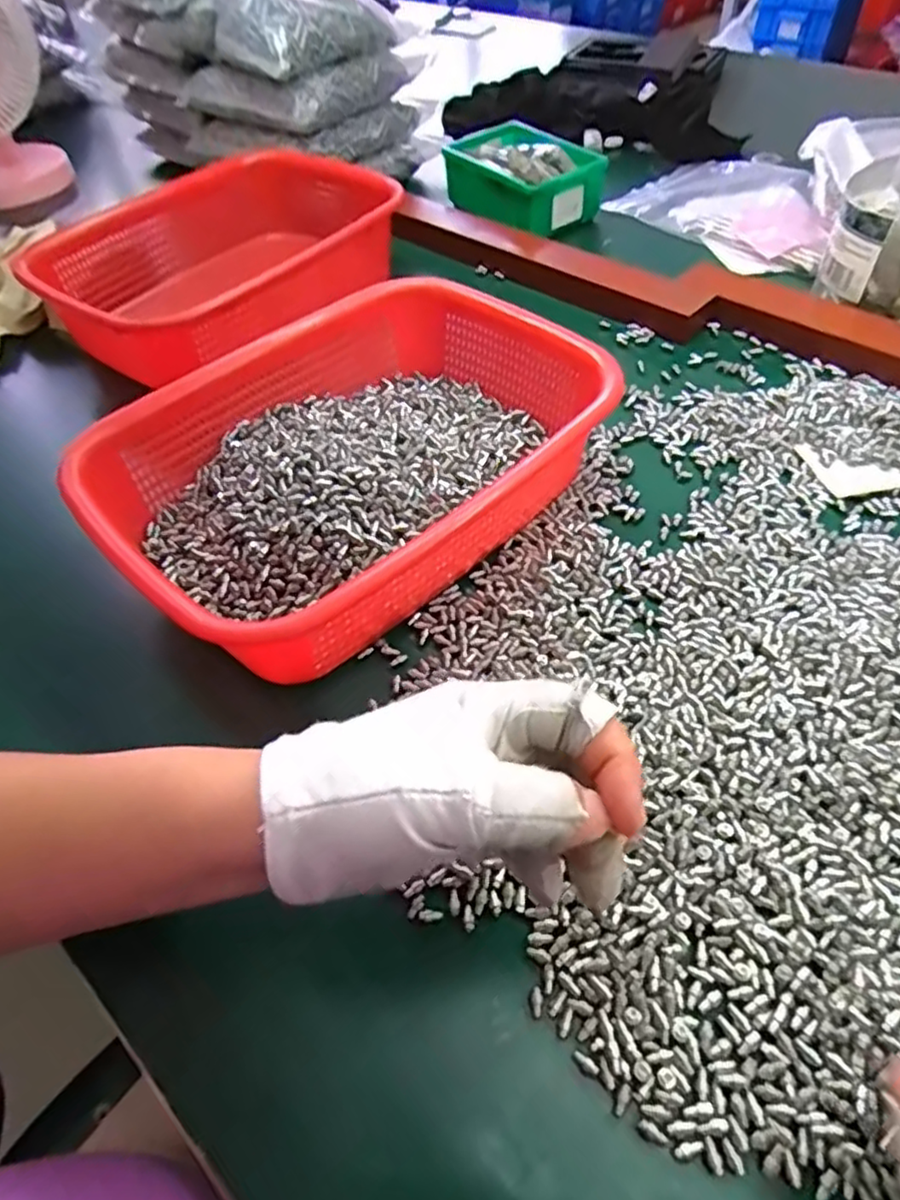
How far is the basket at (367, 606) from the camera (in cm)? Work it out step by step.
Edges: (144, 597), (533, 313)
True size ≈ 28.5 cm
Apparent size = √((533 − 144)² + (597 − 313)²) = 482 px
Focal length ≈ 680 px
Distance = focal length × true size / apparent size = 680 × 28.5 / 482 = 40.2 cm
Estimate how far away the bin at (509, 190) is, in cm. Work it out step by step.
Edges: (442, 149), (600, 203)
True size ≈ 16.6 cm
Apparent size = √((600 − 442)² + (203 − 149)²) = 167 px
Distance = focal length × true size / apparent size = 680 × 16.6 / 167 = 67.6 cm
